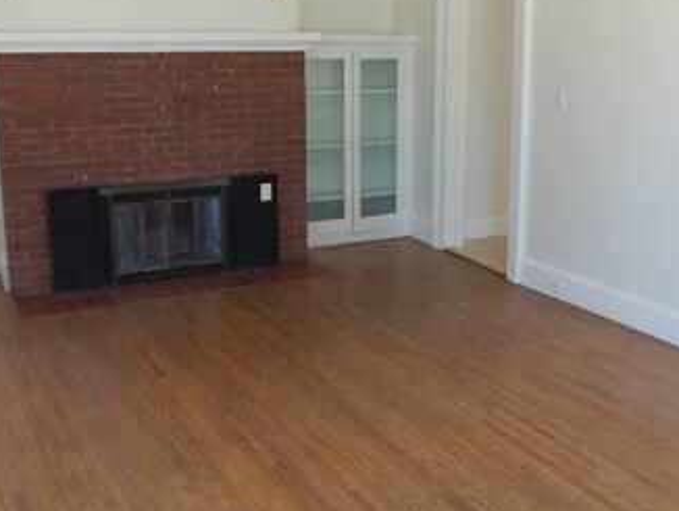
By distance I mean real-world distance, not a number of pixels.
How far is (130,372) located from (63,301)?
49.2 inches

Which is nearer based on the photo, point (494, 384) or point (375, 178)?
point (494, 384)

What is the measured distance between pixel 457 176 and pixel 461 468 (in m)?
3.30

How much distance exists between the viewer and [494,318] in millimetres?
4984

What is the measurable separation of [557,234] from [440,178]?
129 centimetres

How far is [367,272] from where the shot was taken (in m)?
5.90

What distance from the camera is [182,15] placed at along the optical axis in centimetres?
553

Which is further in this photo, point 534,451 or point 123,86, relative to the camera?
point 123,86

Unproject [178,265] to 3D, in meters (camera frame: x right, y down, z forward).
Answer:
(-1.01, 0.06, 5.79)

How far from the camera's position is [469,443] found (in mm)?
3524

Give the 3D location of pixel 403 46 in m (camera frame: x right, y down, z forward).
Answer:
(0.46, -1.50, 6.40)

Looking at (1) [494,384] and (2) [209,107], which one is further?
(2) [209,107]

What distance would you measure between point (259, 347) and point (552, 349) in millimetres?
1480

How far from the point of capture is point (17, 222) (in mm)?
5349

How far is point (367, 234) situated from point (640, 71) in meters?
2.71

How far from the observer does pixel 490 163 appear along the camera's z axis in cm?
652

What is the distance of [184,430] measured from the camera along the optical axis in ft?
12.1

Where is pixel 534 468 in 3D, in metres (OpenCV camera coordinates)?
(0.72, 0.79, 3.32)

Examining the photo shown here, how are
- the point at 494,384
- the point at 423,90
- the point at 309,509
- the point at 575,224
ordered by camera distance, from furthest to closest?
1. the point at 423,90
2. the point at 575,224
3. the point at 494,384
4. the point at 309,509

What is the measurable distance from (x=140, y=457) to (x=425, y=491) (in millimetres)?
1083

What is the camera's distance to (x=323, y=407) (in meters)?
3.87

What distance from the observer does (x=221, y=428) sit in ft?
12.1

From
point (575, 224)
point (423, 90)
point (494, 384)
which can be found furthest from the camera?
point (423, 90)
